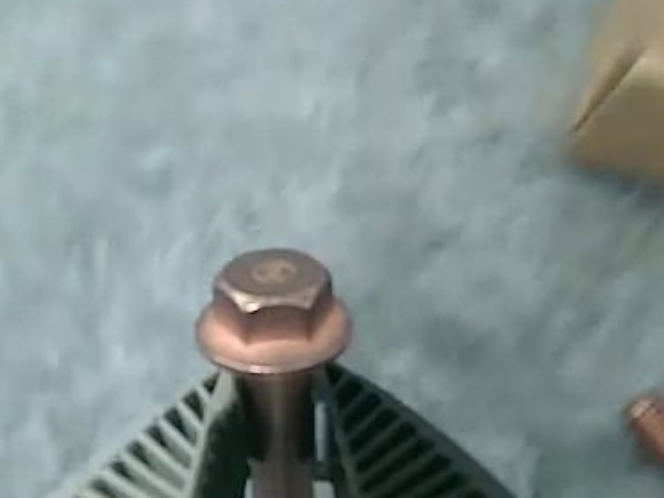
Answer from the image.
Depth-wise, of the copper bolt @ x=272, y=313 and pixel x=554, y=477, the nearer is the copper bolt @ x=272, y=313.
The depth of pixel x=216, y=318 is 11.7 centimetres.
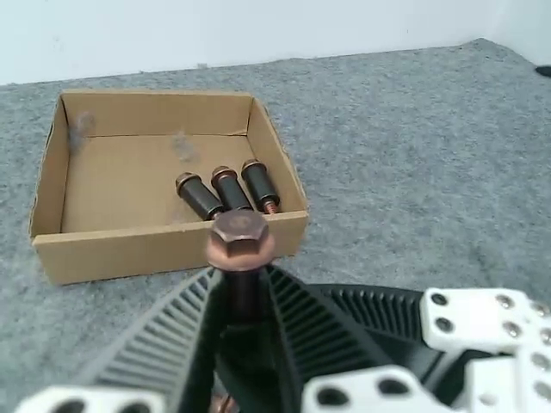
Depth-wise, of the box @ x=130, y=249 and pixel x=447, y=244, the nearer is the box @ x=130, y=249.
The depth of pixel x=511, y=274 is 30.8 centimetres.
